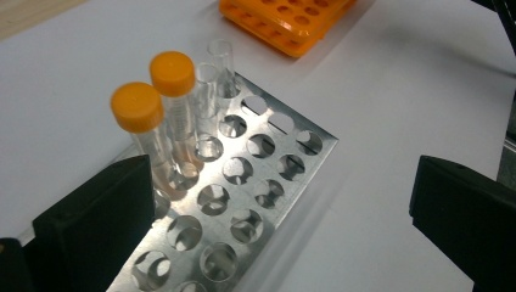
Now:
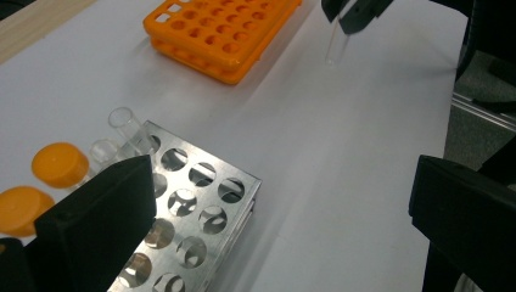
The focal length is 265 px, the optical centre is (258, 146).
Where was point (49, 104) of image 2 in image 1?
[116, 49]
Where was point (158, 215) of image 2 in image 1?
[238, 154]
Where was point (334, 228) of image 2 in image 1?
[386, 210]
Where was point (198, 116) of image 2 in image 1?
[258, 83]
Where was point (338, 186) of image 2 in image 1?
[392, 172]
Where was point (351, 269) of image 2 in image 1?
[401, 253]
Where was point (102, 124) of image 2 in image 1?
hidden
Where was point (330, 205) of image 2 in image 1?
[383, 188]
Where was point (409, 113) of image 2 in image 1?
[467, 114]
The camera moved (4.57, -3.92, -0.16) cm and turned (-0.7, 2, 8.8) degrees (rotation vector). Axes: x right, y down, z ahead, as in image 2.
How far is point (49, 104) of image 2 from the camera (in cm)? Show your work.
In image 1: (116, 49)
Lens distortion: small
Corrected for the turn = (116, 49) rotated by (0.7, -2, -8.8) degrees = (89, 67)
Shift in x = 89 − 49 = 40 px
Pixels from centre = 89 − 258 = -169 px
Depth = (focal length × move right − pixels from centre × move ahead) ÷ shift = (265 × 4.57 − (-169) × (-0.16)) ÷ 40 = (1211.05 − 27.04) ÷ 40 = 1184.01 ÷ 40 = 29.6 cm
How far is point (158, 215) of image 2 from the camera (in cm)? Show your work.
In image 1: (238, 154)
Lens distortion: small
Corrected for the turn = (238, 154) rotated by (0.7, -2, -8.8) degrees = (230, 154)
Shift in x = 230 − 158 = 72 px
Pixels from centre = 230 − 258 = -28 px
Depth = (focal length × move right − pixels from centre × move ahead) ÷ shift = (265 × 4.57 − (-28) × (-0.16)) ÷ 72 = (1211.05 − 4.48) ÷ 72 = 1206.57 ÷ 72 = 16.8 cm
